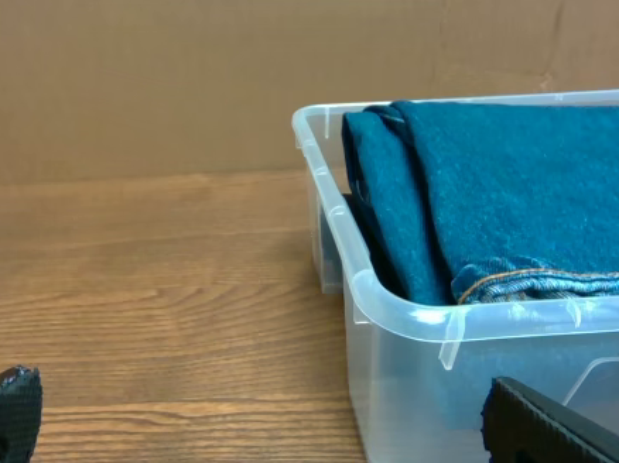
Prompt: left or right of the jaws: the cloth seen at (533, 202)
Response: Right

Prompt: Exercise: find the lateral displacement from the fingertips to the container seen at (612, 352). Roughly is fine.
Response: Right by 139 mm

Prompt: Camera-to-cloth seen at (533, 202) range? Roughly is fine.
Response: 248 mm

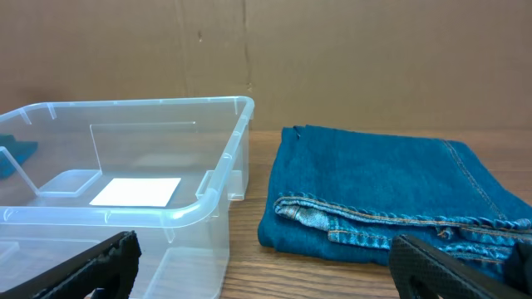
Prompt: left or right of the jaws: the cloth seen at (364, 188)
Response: Right

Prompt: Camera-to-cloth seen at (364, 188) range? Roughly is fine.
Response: 339 mm

